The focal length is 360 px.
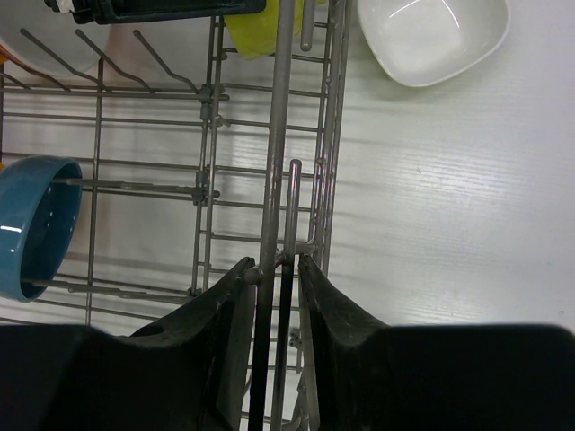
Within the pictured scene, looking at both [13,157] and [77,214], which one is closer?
[77,214]

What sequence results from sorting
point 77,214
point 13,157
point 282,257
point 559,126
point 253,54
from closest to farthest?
point 282,257, point 253,54, point 559,126, point 77,214, point 13,157

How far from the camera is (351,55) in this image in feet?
1.059

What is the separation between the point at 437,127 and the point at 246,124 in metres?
0.176

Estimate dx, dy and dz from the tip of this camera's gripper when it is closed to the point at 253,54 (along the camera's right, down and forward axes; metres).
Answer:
(-0.018, -0.127, 0.082)

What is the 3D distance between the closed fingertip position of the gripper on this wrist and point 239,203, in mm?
206

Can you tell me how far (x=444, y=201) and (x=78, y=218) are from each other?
1.204 ft

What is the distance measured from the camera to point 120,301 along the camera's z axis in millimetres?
374

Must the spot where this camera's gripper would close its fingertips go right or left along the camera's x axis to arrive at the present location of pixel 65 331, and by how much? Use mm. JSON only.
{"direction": "left", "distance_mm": 16}

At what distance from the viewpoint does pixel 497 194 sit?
31.3 cm

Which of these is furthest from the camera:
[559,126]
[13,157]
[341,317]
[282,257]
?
[13,157]

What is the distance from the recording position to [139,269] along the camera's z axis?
37.1cm

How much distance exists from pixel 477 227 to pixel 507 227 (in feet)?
0.082

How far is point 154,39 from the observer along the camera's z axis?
0.345 m

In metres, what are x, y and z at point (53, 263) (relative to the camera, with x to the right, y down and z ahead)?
(-0.214, 0.041, 0.318)

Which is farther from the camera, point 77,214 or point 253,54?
point 77,214

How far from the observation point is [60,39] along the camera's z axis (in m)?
0.283

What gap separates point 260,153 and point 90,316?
0.253 meters

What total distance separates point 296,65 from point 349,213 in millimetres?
145

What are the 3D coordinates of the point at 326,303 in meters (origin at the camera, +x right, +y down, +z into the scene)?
(0.010, 0.022, 0.092)

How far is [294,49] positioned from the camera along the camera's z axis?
31.9 cm

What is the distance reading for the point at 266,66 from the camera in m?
0.335

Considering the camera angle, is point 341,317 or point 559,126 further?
point 559,126

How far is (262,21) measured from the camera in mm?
205

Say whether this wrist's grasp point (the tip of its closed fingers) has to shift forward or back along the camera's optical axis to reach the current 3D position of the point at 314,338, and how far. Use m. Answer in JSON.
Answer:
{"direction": "back", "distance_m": 0.067}

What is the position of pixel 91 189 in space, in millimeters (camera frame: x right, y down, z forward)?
(-205, -30, 364)
